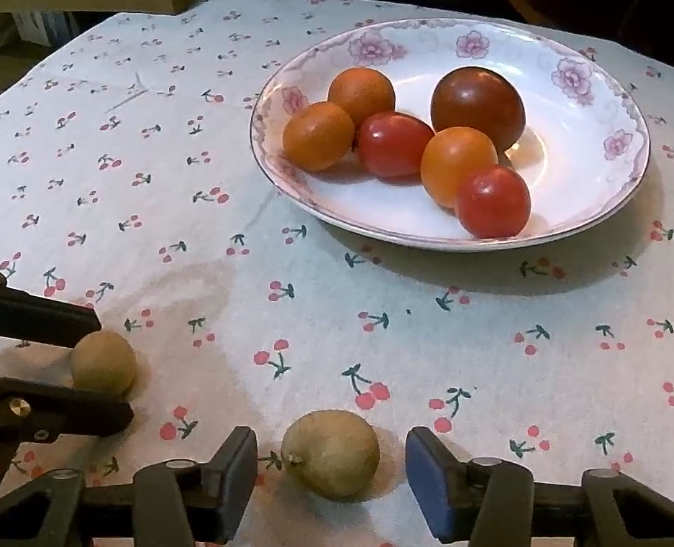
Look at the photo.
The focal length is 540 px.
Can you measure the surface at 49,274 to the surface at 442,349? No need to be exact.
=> 18 cm
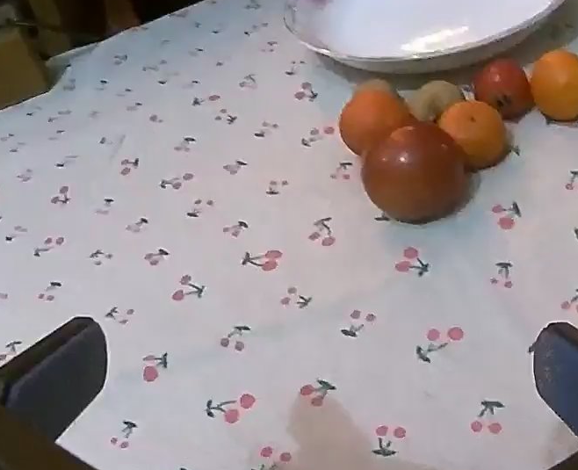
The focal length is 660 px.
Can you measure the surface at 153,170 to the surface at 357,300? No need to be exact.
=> 16 cm
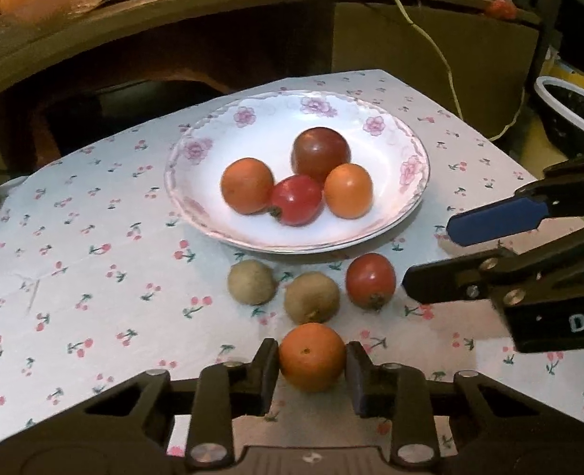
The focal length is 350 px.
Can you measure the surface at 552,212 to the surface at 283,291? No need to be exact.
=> 15 cm
